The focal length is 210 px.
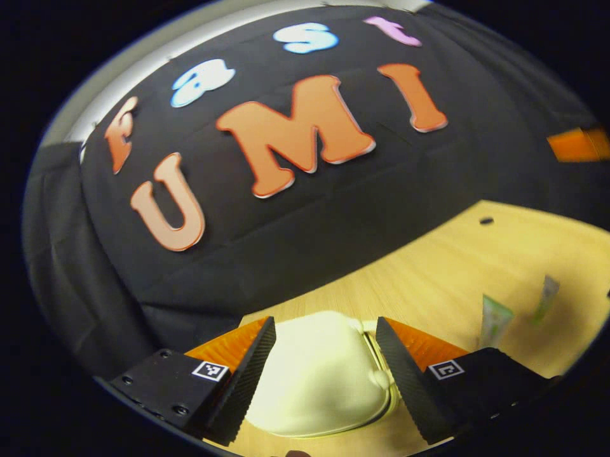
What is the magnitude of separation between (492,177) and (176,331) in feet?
5.058

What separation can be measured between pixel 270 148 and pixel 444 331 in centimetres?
65.7

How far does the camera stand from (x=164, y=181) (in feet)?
1.779

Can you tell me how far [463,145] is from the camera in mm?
472

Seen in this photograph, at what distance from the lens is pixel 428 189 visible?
1.768 feet

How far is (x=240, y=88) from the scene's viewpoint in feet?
1.450

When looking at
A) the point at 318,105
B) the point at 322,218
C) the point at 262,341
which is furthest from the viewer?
the point at 322,218

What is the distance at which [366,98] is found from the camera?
0.447 meters

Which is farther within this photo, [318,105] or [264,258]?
[264,258]

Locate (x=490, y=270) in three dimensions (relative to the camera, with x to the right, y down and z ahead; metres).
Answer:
(0.432, 0.112, 0.320)

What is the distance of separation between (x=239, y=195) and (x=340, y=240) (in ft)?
1.141

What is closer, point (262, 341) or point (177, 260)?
point (262, 341)

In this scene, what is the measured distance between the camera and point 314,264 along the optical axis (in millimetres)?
669

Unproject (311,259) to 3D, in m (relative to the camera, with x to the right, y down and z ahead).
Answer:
(0.019, 0.115, 0.661)

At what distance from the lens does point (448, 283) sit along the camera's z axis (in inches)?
15.86

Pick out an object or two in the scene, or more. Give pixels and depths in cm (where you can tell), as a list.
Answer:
- small cream suitcase (316, 381)
- wooden table (445, 273): 44.4 cm

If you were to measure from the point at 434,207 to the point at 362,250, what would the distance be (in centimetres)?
29.1

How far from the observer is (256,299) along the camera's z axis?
740 mm
